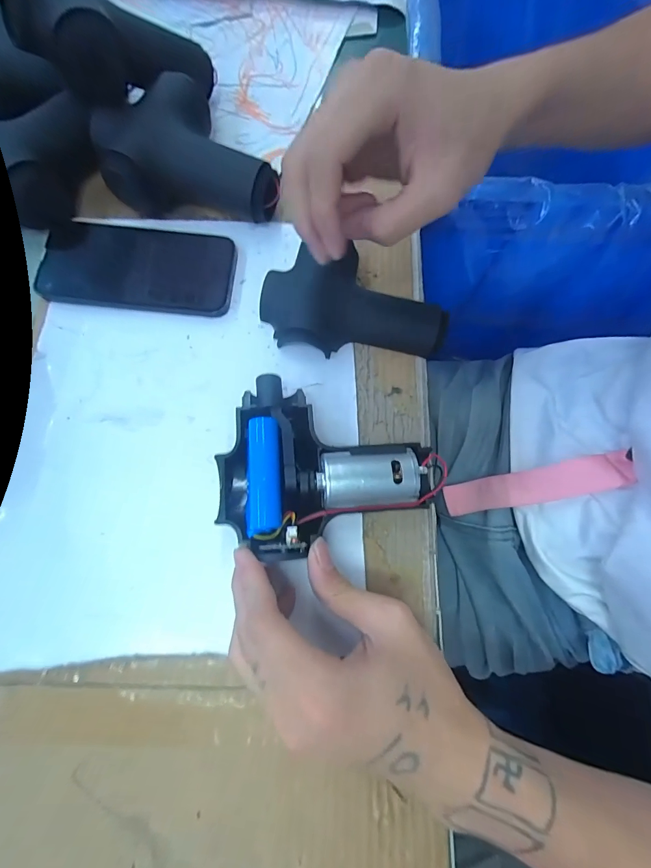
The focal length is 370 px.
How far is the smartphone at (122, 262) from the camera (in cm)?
29.1
